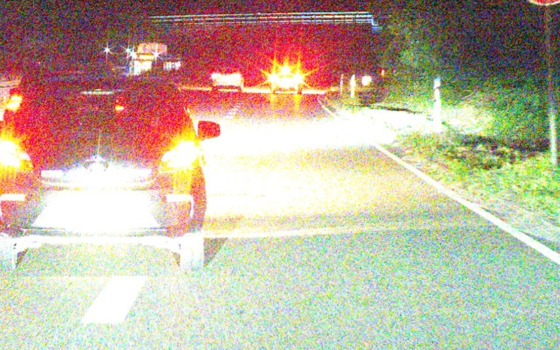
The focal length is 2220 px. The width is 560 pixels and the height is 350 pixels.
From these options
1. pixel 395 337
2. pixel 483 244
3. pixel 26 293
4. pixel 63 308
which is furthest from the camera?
pixel 483 244

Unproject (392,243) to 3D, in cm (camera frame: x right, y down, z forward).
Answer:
(101, 61, 2008)

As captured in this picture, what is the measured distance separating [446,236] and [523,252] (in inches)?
70.5

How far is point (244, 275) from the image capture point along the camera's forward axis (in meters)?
16.9

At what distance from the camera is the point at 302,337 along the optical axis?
12875 millimetres

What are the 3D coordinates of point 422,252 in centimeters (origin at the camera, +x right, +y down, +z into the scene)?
(121, 66, 1900)

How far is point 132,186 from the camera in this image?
606 inches

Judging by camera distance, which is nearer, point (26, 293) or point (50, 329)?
point (50, 329)

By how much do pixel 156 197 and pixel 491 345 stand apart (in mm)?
3682

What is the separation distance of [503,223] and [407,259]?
4.60m

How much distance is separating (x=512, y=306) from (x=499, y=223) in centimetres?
816

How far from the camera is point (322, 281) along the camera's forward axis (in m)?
16.3

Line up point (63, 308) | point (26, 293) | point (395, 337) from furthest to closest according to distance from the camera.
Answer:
point (26, 293), point (63, 308), point (395, 337)

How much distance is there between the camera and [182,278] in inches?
651

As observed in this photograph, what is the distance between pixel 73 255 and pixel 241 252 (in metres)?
3.34

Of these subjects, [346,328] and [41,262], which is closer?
[346,328]

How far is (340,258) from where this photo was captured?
18.4 metres

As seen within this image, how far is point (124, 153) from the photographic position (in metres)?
15.5

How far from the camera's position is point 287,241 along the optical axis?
2011 centimetres

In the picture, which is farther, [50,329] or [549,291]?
[549,291]

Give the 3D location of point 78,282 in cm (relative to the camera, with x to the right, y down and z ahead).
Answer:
(-144, 77, 1596)

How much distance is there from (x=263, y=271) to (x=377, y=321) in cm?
345

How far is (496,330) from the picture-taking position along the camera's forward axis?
13.4 m
